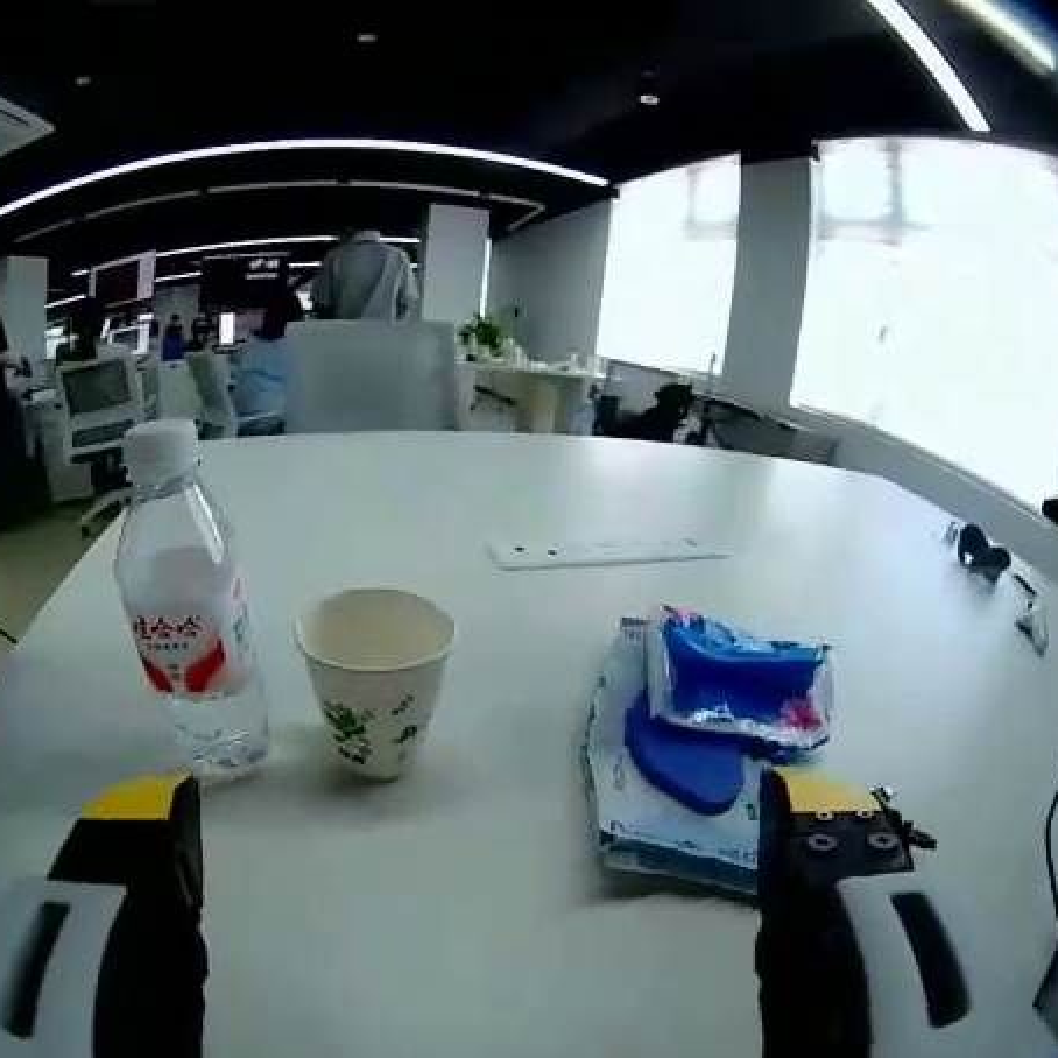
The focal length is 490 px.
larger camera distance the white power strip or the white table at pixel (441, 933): white power strip
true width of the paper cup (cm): 6
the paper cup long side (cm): 9
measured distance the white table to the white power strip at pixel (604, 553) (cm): 42
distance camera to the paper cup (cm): 20
